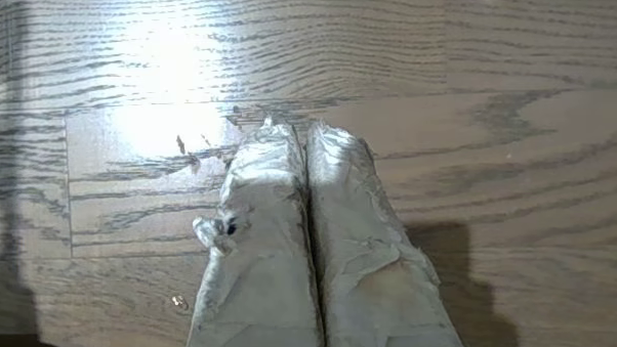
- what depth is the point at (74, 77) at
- 56.0 centimetres
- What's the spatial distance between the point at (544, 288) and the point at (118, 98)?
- 39.9 centimetres
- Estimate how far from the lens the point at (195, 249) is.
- 56.8 centimetres
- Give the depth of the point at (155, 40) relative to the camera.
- 56.3 centimetres
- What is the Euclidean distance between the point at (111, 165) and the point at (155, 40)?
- 11.5 centimetres
